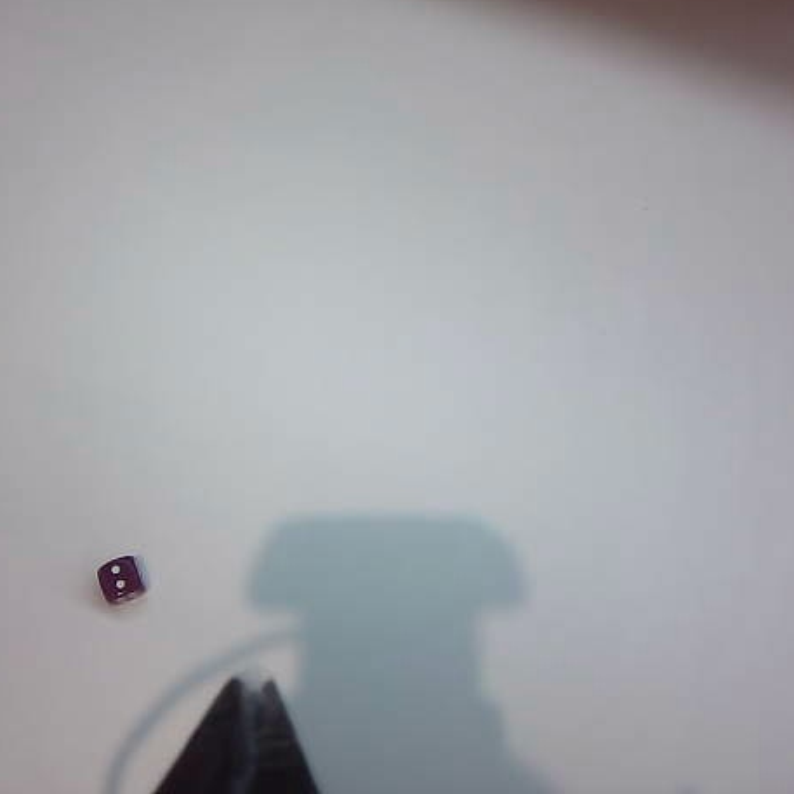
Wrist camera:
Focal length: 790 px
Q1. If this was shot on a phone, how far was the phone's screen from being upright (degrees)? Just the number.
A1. 67

